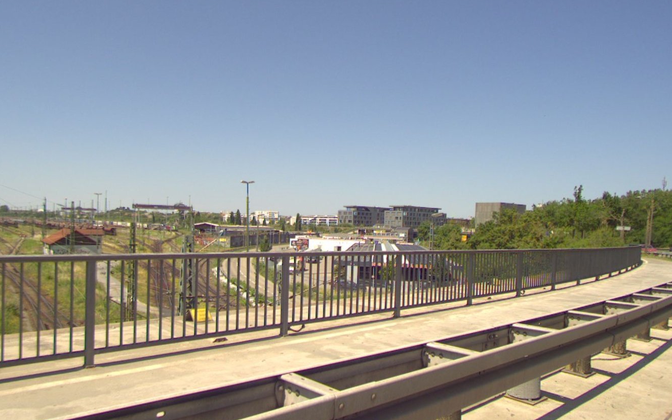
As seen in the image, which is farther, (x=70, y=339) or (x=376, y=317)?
(x=70, y=339)

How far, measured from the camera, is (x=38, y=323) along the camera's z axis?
143 feet

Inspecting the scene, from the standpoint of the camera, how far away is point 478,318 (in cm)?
805

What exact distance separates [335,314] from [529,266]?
5.94m

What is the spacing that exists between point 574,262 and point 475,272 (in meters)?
6.06

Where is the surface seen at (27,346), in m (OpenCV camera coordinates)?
(-22.73, 9.62, 34.24)

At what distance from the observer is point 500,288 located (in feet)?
40.7

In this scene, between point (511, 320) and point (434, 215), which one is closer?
point (511, 320)

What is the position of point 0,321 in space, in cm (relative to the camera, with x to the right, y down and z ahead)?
(-2887, 924, 3991)

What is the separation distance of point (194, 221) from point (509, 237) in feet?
155

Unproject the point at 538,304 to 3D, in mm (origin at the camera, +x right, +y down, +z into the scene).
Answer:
(3772, 1729, 9898)

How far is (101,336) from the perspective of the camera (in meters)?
39.8

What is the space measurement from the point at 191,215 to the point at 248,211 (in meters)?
26.8

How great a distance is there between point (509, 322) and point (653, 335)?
179 centimetres

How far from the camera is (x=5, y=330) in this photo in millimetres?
37084

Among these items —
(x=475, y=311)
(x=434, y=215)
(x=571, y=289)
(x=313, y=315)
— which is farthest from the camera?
(x=434, y=215)

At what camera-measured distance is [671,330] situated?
8128mm

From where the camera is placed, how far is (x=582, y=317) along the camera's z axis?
17.9 ft

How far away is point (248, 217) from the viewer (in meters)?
36.5

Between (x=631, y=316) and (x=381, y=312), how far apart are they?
3.45 m

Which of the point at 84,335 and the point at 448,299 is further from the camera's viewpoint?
the point at 84,335

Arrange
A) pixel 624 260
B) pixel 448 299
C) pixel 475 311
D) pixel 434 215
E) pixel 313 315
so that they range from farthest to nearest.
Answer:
pixel 434 215 → pixel 624 260 → pixel 448 299 → pixel 475 311 → pixel 313 315

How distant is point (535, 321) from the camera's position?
813 centimetres
